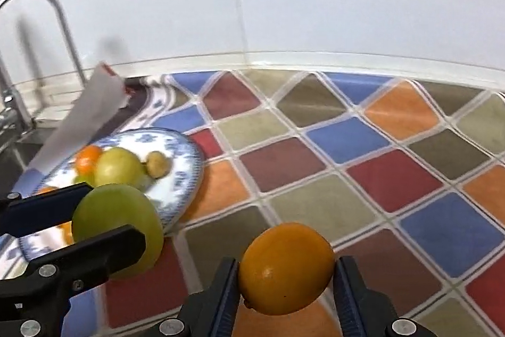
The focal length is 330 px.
Is it true or false that the orange near (x=286, y=268) lies on the side of the green tomato near (x=115, y=205) opposite the right?
[1] false
[2] true
Answer: 1
Splitting the picture with one vertical line so the orange near (x=286, y=268) and the green tomato near (x=115, y=205) land on different sides, which side gets the green tomato near (x=115, y=205): left or right?
[1] left
[2] right
Answer: 1
If someone viewed this photo upside down, would the green tomato near (x=115, y=205) look higher than the orange near (x=286, y=268) to them?
[1] no
[2] yes
Answer: 1
